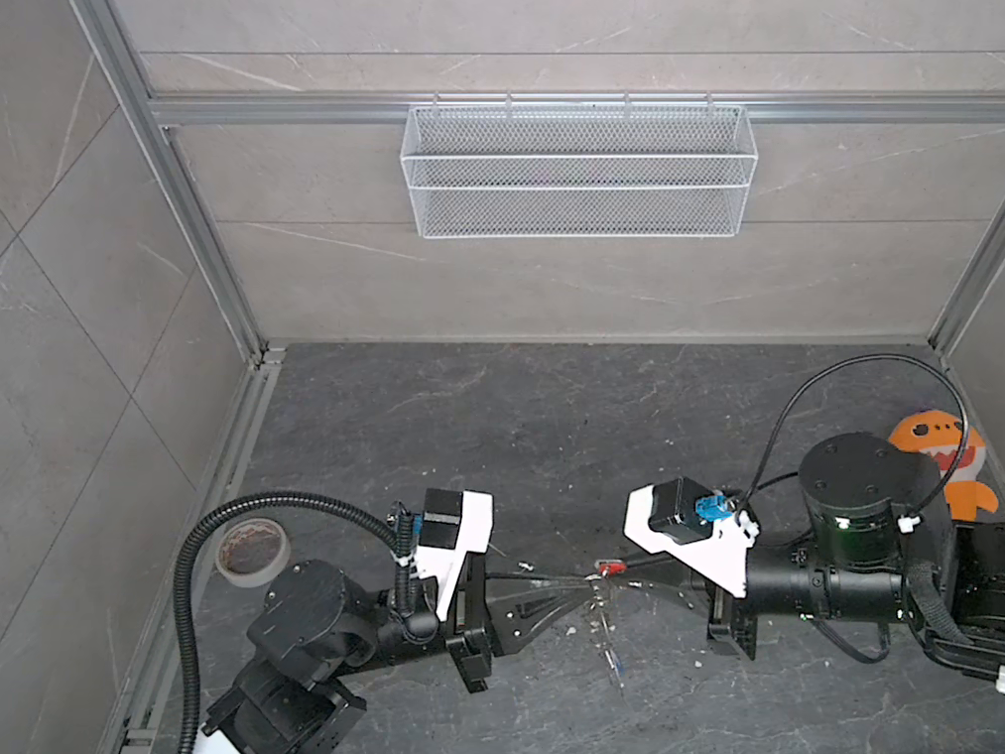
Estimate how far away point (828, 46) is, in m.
0.89
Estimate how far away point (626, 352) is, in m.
1.23
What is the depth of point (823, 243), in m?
1.11
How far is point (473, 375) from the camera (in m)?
1.19
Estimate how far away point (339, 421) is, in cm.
113.5
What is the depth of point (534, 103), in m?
0.91
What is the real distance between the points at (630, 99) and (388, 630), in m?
0.71
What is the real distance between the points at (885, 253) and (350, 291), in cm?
84.8
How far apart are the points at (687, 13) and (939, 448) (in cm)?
65.0
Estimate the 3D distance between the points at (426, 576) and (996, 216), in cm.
100.7
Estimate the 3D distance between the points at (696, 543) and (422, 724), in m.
0.56
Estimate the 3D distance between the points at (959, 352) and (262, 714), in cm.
120.2
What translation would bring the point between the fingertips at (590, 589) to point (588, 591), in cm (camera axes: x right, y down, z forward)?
-0.2, 0.0, -0.4
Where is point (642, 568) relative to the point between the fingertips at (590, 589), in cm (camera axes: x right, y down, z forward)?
3.5, -2.5, -4.0
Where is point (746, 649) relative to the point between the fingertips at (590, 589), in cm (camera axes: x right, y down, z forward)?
10.1, 2.2, -6.8
